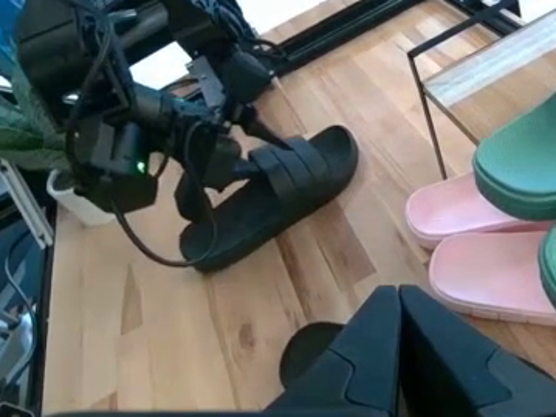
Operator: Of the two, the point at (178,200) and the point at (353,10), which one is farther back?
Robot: The point at (353,10)
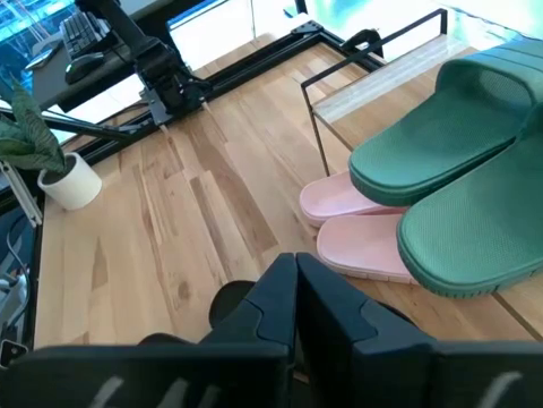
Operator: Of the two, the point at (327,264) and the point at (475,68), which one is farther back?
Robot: The point at (327,264)
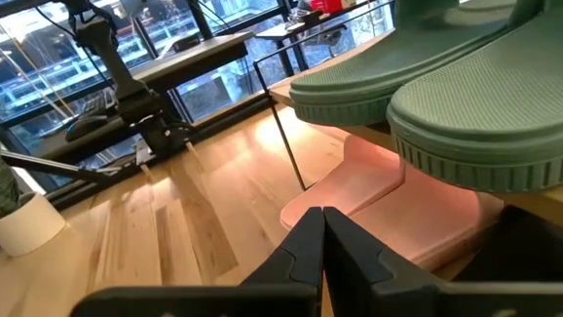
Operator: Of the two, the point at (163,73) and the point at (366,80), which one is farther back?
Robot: The point at (163,73)
